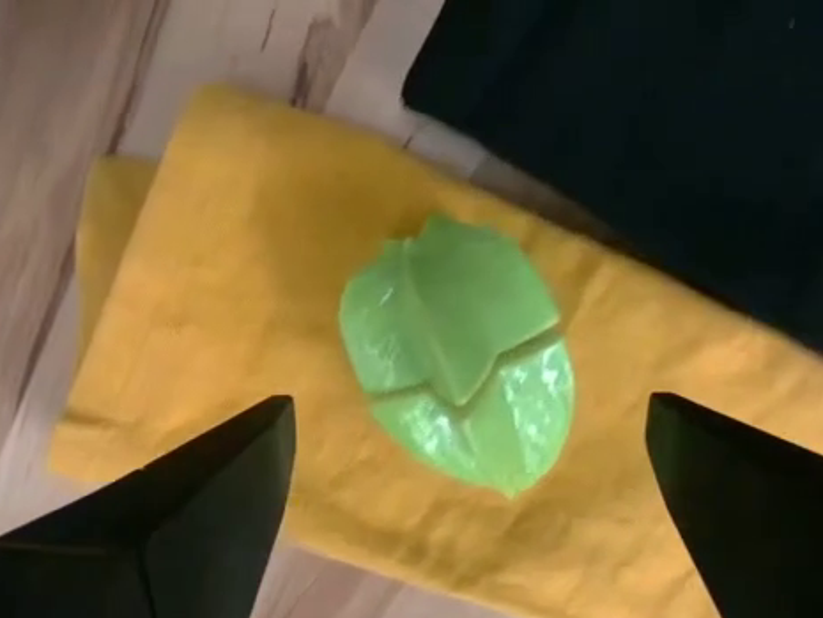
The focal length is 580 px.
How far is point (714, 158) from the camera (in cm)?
14.5
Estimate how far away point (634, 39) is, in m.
0.144
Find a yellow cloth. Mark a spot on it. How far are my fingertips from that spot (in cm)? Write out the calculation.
Where the fingertips would meet: at (480, 416), depth ≈ 10.9 cm
Yellow cloth: at (284, 193), depth ≈ 15.2 cm
Forward = object depth − fingertip depth = 15.2 − 10.9 = 4.3 cm
Right of the fingertips ≈ -4.8 cm
Down from the fingertips ≈ -5.2 cm
Total distance = √(forward² + right² + down²) = √(4.3² + (-4.8)² + (-5.2)²) = 8.3 cm
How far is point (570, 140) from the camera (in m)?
0.149
